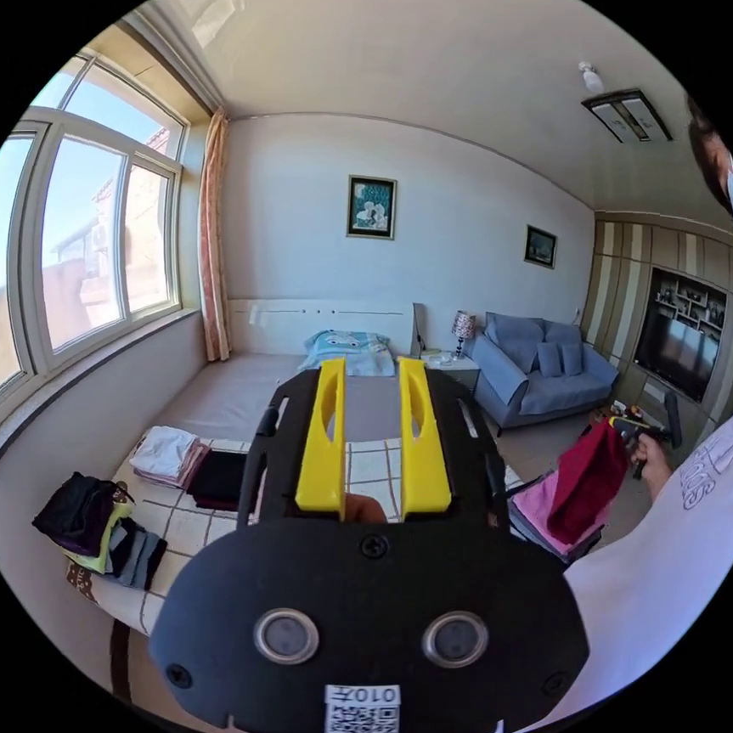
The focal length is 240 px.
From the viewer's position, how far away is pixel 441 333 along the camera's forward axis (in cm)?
332.0

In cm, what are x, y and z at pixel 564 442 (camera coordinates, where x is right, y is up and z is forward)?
(265.6, -102.1, 245.8)

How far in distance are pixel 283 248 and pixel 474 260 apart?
2.627m

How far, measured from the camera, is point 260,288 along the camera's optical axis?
2.779 metres

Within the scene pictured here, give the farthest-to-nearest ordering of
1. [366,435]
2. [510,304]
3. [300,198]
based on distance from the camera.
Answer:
[510,304]
[300,198]
[366,435]

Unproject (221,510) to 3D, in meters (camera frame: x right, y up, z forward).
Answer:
(-0.736, -0.733, 0.952)

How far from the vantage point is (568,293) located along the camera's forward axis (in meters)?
3.458

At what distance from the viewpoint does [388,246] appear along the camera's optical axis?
2832mm

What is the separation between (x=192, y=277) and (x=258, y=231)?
1.003 meters

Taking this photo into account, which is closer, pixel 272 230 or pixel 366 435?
pixel 366 435

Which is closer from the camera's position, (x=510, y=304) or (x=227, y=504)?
(x=227, y=504)

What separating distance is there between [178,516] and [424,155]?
4298 millimetres

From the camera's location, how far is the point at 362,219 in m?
2.663

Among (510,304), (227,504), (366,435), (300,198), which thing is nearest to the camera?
(227,504)

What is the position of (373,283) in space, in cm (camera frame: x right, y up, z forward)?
(8.9, 107.3, 297.3)

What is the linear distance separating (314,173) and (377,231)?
1.113m

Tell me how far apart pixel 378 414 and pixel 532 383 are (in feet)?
7.732

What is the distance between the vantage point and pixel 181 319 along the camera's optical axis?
205.4 centimetres

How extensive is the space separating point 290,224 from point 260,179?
76.9cm

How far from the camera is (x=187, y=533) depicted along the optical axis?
772 mm

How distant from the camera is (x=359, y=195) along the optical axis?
2.541 metres

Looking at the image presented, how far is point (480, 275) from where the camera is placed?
3.130 meters

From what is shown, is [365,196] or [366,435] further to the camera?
[365,196]
